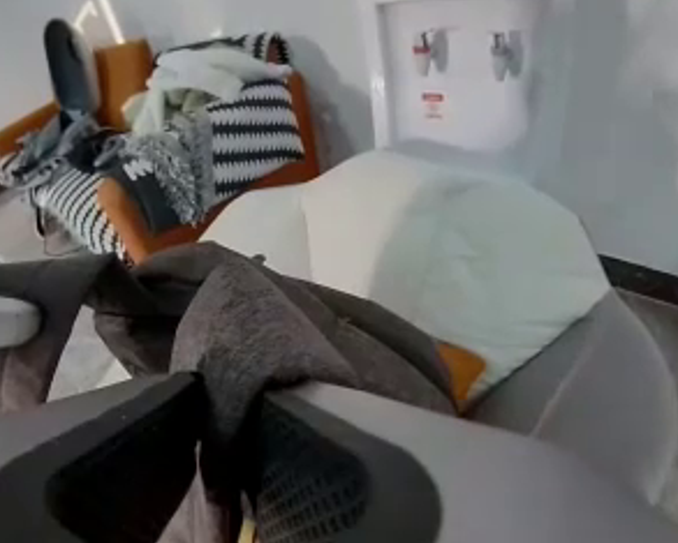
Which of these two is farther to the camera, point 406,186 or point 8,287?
point 406,186

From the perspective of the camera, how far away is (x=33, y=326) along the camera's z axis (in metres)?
0.135

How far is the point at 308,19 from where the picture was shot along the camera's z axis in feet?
2.489

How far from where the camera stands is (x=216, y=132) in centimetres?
66.0

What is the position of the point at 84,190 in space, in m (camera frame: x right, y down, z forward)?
(-0.766, -0.228, 0.845)

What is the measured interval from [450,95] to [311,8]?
0.495 m

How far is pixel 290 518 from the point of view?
3.41 inches

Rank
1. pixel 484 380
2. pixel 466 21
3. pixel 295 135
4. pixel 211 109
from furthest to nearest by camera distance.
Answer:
1. pixel 295 135
2. pixel 211 109
3. pixel 484 380
4. pixel 466 21

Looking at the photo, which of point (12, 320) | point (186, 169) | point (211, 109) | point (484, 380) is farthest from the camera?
point (211, 109)

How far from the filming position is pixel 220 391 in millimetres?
101

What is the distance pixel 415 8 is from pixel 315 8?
455mm

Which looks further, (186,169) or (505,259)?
(186,169)

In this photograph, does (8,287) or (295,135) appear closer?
(8,287)

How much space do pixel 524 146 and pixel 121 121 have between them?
128.9 centimetres

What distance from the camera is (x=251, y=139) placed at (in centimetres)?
73.7

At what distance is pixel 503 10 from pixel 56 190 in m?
1.285

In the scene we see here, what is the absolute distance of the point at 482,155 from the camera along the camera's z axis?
1.847 feet

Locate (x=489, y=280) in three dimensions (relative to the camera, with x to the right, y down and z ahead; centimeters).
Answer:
(19.7, 1.6, 47.7)

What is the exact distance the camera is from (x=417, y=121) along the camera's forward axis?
57.0cm

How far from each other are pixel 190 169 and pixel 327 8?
1.772 feet

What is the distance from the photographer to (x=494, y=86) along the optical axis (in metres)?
0.473

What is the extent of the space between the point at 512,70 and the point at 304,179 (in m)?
0.683

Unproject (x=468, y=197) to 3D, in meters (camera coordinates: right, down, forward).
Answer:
(0.180, -0.095, 0.487)
